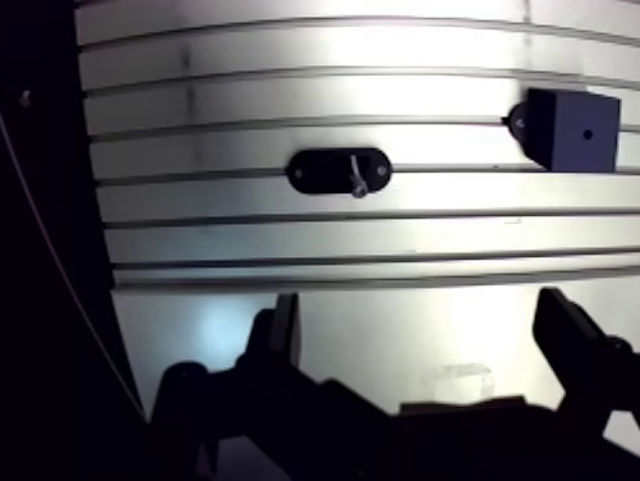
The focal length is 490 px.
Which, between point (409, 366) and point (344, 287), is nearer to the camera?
point (344, 287)

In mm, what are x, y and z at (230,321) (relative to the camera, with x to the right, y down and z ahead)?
(-102, 92, 547)

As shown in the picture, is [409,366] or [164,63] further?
[409,366]

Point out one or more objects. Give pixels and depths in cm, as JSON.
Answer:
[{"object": "blue block", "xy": [572, 127], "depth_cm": 40.2}, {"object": "tabletop", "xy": [433, 243], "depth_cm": 52.2}, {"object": "black oval cradle", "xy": [311, 173], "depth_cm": 48.2}]

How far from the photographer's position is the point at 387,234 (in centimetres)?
52.0

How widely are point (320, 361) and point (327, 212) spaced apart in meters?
0.180

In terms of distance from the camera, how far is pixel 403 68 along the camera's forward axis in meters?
0.462

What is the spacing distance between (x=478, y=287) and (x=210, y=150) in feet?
1.074

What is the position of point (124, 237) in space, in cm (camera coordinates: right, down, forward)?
(-22.2, -0.4, 52.7)

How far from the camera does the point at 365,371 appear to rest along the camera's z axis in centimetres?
57.6

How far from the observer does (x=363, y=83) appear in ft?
1.517

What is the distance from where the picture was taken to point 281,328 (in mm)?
140

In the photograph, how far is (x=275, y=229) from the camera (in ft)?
1.707

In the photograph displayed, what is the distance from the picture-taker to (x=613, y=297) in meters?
0.531

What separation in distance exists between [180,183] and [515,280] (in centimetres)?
38.8

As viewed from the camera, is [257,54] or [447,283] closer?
[257,54]

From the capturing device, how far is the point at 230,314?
0.544 meters

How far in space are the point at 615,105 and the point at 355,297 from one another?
1.112 feet
